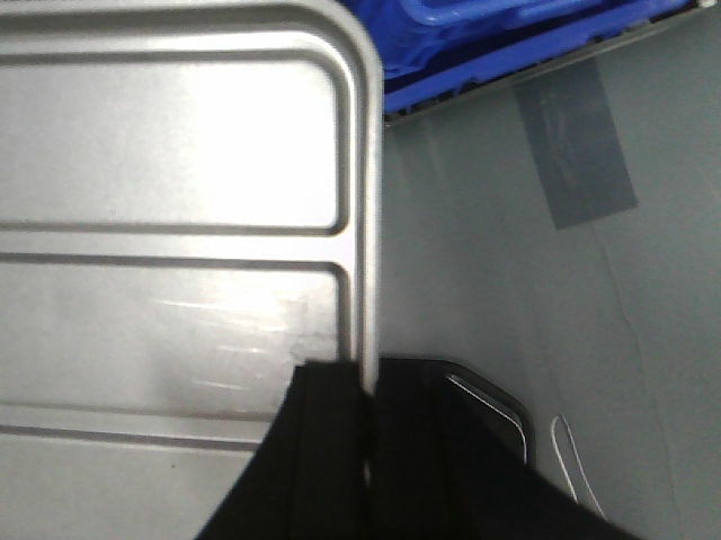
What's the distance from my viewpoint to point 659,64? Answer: The camera is 40.7 inches from point 659,64.
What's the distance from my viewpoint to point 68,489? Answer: The camera is 6.0 inches from point 68,489.
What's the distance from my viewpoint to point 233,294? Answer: The camera is 5.1 inches from point 233,294.
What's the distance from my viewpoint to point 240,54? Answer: The camera is 4.7 inches from point 240,54.
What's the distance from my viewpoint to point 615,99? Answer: The camera is 39.9 inches from point 615,99.
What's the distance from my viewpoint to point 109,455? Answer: The camera is 5.8 inches from point 109,455.
